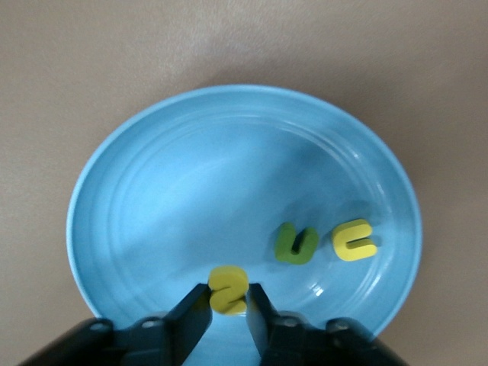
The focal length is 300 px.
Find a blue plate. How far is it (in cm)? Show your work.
Position in the image: (187, 192)
Endpoints: (70, 203), (419, 212)
Size in pixels = √((419 - 70)² + (212 - 203)²) = 349 px
Real size ≈ 18.2 cm
Depth = focal length × real size / size in pixels = 300 × 18.2 / 349 = 15.6 cm
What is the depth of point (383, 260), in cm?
17.8
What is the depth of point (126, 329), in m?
0.110
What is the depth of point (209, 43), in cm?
14.7
